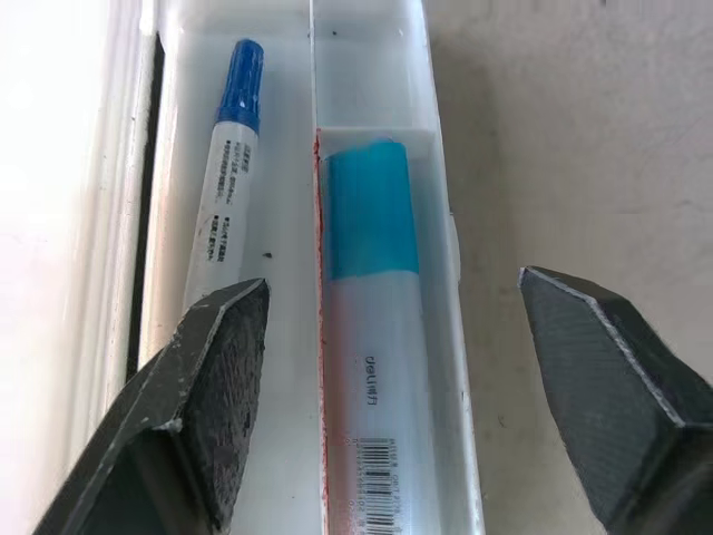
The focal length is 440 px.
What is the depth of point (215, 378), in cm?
6.7
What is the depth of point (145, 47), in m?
0.138
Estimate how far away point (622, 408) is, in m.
0.066
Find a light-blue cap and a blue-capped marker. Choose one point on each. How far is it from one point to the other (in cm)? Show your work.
Light-blue cap: pixel (370, 214), depth ~ 11.6 cm
Blue-capped marker: pixel (218, 239), depth ~ 11.9 cm
Gap in the image plane ~ 4.2 cm
Depth gap = 11.9 - 11.6 = 0.3 cm
Total distance = sqrt(gap in the image plane**2 + depth gap**2) = sqrt(4.2**2 + 0.3**2) = 4.2 cm
